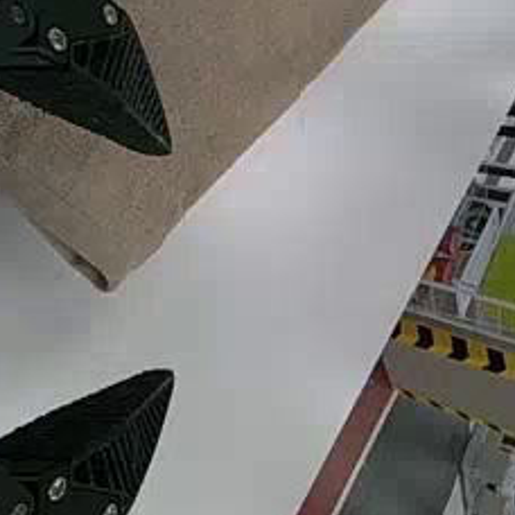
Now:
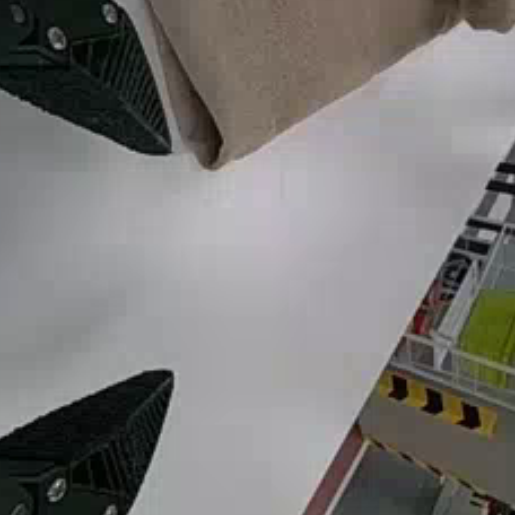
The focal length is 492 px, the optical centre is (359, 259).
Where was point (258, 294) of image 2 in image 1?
[286, 226]
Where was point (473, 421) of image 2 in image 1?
[498, 365]
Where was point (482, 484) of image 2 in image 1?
[510, 428]
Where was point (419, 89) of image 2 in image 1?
[427, 27]
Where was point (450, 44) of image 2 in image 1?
out of view
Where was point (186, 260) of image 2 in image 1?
[221, 192]
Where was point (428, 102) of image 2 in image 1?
[436, 41]
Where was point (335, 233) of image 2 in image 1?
[353, 171]
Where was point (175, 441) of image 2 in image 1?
[223, 356]
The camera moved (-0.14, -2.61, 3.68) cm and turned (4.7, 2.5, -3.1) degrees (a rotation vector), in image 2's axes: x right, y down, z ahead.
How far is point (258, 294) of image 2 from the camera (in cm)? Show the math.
Match in image 1: (286, 226)
Lens distortion: small
Corrected for the turn = (286, 226) rotated by (-4.7, -2.5, 3.1) degrees = (265, 262)
Parallax in y = 262 - 294 = -32 px
Pixels from centre = 262 - 259 = 3 px
Depth = (focal length × move down - pixels from centre × move ahead) / parallax = (492 × (-2.61) - 3 × 3.68) / (-32) = (-1284.12 - 11.04) / (-32) = -1295.16 / (-32) = 40.5 cm
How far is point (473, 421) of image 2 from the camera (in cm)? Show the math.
Match in image 1: (498, 365)
Lens distortion: small
Corrected for the turn = (498, 365) rotated by (-4.7, -2.5, 3.1) degrees = (471, 414)
Parallax in y = 414 - 421 = -7 px, too small to triangulate
Estimated depth ≈ 234.9 cm
